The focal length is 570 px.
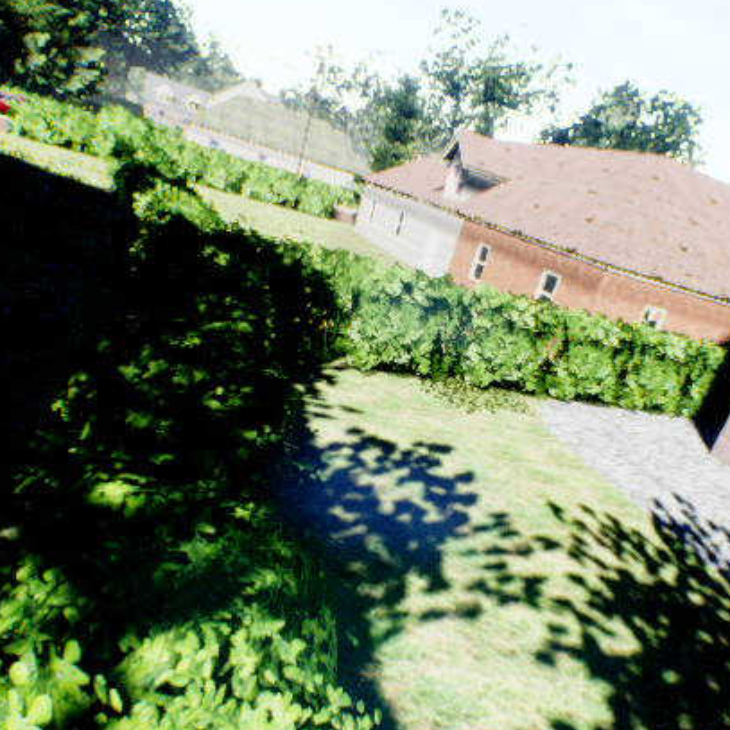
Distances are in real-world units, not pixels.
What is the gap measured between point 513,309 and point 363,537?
25.0ft

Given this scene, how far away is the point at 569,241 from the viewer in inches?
771

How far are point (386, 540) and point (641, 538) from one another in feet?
14.3

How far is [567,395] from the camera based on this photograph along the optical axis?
15.1 m

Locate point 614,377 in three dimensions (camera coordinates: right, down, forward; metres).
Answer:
(6.53, 0.33, 14.53)

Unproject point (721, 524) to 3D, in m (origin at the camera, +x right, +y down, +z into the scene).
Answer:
(6.38, 2.85, 9.64)

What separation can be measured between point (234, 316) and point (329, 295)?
5.15m

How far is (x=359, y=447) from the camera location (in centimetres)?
888

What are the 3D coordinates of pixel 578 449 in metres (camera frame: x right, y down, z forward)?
(4.37, 1.73, 11.35)

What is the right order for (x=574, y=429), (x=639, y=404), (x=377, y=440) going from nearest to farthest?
1. (x=377, y=440)
2. (x=574, y=429)
3. (x=639, y=404)

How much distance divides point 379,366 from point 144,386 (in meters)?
9.09

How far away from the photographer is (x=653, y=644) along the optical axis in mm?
6058

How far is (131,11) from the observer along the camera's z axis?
8058 centimetres

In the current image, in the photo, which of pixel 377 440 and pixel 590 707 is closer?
pixel 590 707

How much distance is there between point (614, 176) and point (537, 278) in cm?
618

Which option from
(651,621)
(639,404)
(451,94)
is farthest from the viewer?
(451,94)

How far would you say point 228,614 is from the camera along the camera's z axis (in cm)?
223

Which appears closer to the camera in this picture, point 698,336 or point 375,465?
point 375,465

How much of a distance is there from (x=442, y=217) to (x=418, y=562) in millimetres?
24303

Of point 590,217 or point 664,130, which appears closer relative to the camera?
point 590,217

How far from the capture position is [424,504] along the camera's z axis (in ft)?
25.3

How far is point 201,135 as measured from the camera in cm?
6211

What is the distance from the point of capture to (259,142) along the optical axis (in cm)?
6375
